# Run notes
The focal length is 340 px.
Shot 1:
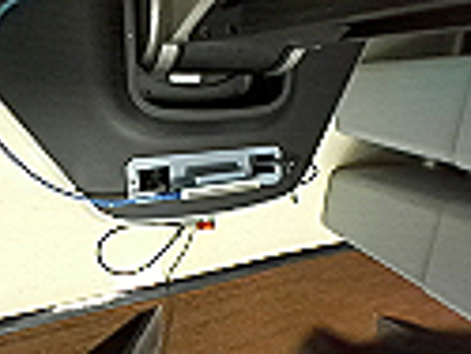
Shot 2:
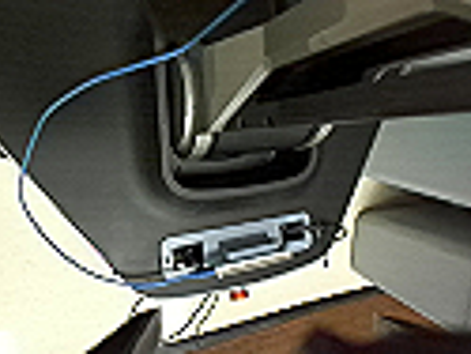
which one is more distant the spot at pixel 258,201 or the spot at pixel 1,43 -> spot at pixel 258,201
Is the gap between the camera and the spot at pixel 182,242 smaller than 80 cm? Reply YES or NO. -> YES
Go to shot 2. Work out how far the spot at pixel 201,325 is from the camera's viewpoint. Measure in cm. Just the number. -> 89.5
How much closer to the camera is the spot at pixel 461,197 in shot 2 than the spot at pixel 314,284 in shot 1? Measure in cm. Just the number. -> 36.0
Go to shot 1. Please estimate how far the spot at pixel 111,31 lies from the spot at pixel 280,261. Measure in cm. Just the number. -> 89.0
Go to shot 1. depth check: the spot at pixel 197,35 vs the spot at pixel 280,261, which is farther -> spot at pixel 280,261
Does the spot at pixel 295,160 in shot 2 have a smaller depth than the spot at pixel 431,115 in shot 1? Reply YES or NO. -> YES
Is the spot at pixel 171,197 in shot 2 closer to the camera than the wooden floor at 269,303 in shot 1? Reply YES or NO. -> YES
